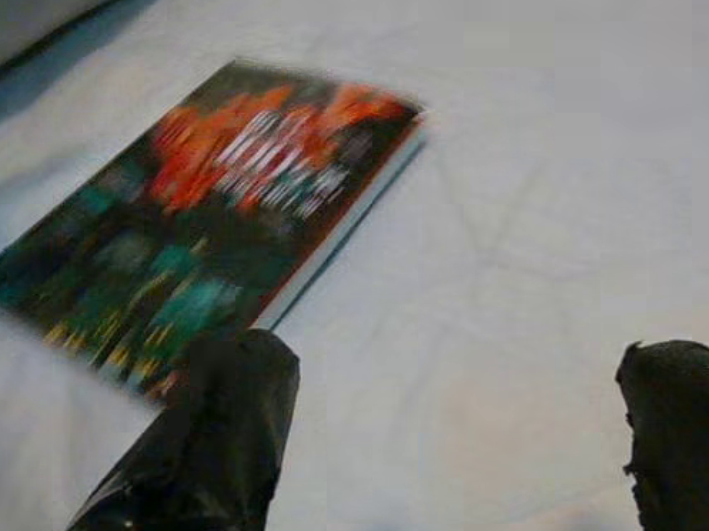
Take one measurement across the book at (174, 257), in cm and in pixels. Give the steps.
True span ≈ 20.2 cm
Opposite edges: (66, 349), (376, 87)
Span in pixels = √((376 − 66)² + (349 − 87)²) = 406 px
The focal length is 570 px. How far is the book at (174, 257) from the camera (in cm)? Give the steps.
Depth = focal length × true span ÷ span in pixels = 570 × 20.2 ÷ 406 = 28.4 cm
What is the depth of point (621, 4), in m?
0.381
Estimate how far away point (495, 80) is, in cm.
34.0
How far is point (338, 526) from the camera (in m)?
0.206
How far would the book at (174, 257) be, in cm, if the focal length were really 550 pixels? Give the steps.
Depth = focal length × true span ÷ span in pixels = 550 × 20.2 ÷ 406 = 27.4 cm
